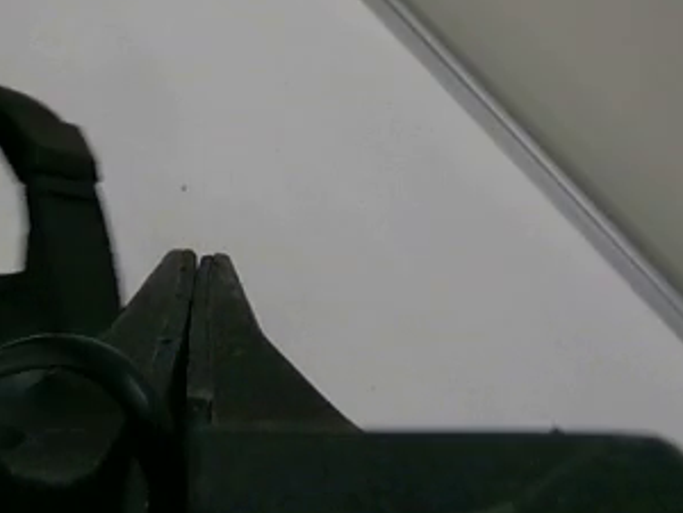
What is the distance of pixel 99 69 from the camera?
0.667 meters

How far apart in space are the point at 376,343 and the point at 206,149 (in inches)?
7.44

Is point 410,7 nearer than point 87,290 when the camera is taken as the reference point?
No

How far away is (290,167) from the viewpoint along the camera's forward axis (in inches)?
26.48

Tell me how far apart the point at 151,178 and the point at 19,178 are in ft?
1.258

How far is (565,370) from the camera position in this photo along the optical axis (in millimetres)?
649

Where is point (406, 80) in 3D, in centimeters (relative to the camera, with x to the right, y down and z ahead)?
(5.4, -15.0, 76.6)

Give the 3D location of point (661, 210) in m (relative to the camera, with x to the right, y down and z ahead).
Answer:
(0.246, -0.037, 0.728)

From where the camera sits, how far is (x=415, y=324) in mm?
630

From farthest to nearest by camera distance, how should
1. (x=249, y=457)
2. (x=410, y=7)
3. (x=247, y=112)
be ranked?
(x=410, y=7), (x=247, y=112), (x=249, y=457)

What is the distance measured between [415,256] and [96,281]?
432mm

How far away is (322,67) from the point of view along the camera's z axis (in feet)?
2.441

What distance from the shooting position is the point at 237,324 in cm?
11.0

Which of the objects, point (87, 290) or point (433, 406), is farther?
point (433, 406)

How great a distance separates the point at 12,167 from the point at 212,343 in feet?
0.564

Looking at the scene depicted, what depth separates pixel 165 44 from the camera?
0.702 meters

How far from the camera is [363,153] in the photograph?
703 mm

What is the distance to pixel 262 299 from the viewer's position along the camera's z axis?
60.2 centimetres

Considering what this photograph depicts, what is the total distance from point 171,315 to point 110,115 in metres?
0.567

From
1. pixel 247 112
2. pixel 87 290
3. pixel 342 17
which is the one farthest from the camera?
pixel 342 17

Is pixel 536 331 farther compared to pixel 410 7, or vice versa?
pixel 410 7

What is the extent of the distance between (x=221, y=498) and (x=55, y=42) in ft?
2.279

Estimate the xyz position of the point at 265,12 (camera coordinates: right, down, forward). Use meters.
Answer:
(-0.066, -0.212, 0.760)
